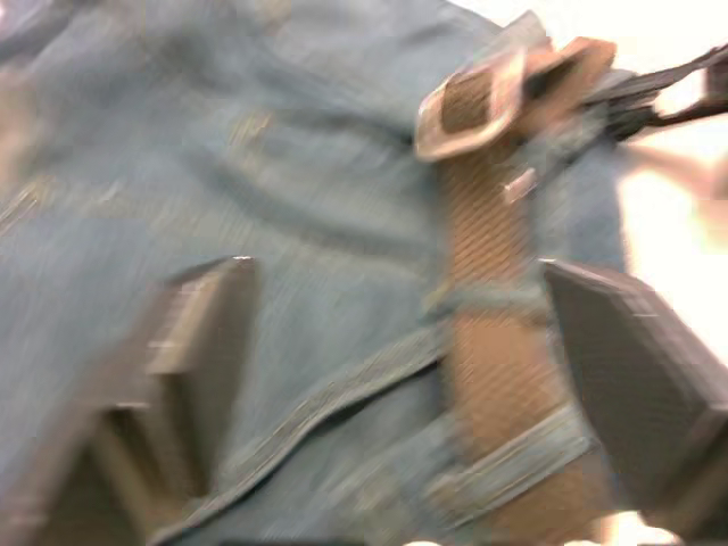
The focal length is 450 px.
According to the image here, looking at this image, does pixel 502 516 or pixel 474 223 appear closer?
pixel 502 516

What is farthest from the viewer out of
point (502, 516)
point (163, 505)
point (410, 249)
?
point (410, 249)

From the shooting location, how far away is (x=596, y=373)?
0.237 ft

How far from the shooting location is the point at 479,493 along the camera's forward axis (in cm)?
10.8

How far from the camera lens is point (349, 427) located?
166 millimetres

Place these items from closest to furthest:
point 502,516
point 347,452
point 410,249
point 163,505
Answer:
point 163,505
point 502,516
point 347,452
point 410,249

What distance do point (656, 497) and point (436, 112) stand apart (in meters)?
0.164

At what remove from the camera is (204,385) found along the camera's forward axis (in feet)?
0.198

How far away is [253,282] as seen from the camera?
0.088 meters

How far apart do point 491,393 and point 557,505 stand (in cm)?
3.0

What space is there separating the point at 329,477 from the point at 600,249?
0.175 m

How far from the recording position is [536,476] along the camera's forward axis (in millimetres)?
107

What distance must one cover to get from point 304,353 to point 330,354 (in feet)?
0.034

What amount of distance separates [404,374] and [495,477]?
69 millimetres

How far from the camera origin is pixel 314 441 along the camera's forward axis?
162 mm

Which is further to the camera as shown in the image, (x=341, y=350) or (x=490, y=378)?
(x=341, y=350)

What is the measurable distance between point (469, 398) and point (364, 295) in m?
0.082

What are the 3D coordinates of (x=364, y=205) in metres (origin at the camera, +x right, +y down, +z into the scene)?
(0.001, -0.032, 0.223)

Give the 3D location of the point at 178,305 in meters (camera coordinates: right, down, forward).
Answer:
(-0.025, 0.005, 0.062)

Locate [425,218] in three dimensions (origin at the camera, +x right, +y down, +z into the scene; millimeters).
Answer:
(31, -25, 221)

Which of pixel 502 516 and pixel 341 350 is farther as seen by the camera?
pixel 341 350

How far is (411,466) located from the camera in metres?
0.156

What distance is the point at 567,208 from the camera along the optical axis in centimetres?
23.3
